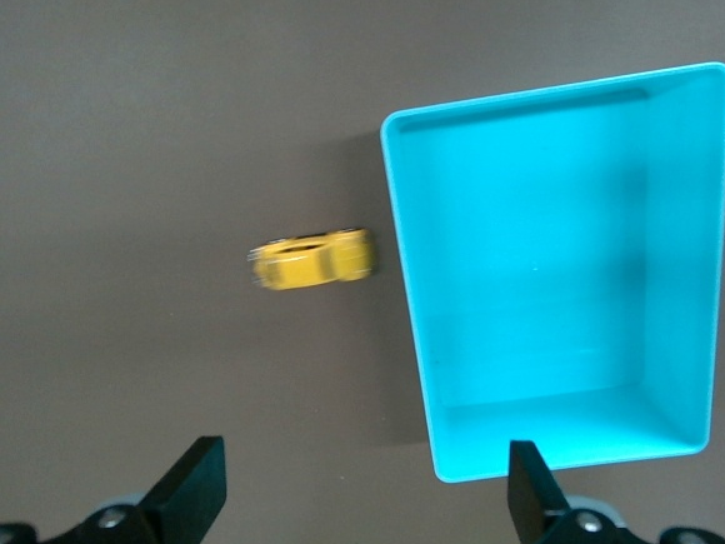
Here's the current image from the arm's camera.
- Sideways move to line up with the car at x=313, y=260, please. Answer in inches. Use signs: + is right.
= -2.5
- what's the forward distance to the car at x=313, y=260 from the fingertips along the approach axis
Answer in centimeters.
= 25.1
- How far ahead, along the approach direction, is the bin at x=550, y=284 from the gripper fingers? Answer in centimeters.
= 31.4
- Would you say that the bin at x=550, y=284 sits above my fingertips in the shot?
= yes
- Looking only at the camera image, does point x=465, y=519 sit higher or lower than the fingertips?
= lower
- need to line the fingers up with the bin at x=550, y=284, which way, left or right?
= right
